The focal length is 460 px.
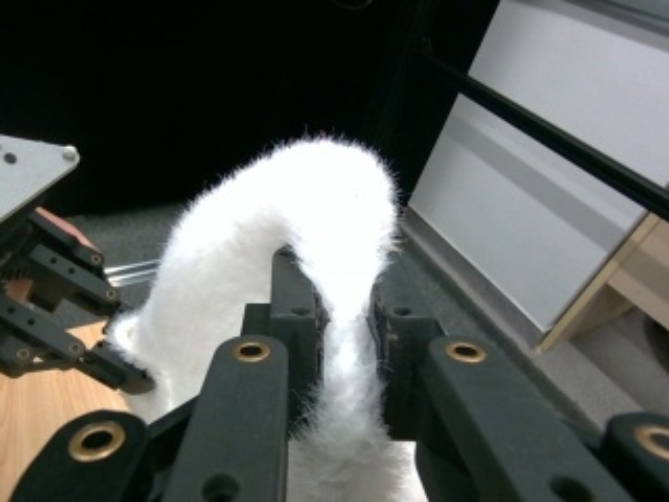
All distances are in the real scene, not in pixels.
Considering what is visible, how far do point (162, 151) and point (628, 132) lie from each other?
1.280m

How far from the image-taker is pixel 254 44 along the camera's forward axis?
1324 millimetres

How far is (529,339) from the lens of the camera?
1538mm

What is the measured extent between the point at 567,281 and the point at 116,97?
4.611 ft

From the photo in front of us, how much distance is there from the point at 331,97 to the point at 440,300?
0.812 meters

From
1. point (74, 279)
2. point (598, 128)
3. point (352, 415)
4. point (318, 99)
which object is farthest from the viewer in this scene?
point (318, 99)

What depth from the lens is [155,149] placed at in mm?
1385

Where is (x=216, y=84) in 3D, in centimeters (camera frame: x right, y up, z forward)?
(-35.9, 50.5, 135.0)

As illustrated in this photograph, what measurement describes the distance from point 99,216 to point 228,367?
161.3cm

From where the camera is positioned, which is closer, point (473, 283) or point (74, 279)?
point (74, 279)

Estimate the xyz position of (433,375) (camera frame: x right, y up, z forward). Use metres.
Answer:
(0.015, -0.019, 0.069)

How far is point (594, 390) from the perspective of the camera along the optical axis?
1.455m

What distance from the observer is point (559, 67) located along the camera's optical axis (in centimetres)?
124.2

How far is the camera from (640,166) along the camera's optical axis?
1.159m

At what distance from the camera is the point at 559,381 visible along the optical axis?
4.735 feet

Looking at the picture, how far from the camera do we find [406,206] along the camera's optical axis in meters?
1.849

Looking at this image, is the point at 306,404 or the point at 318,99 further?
the point at 318,99
